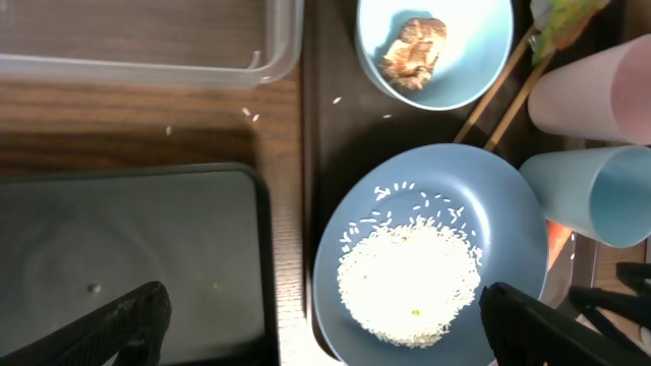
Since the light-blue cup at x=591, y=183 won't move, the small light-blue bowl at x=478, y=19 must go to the right in the image to meet it.
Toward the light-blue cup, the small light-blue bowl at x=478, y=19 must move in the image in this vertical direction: down.
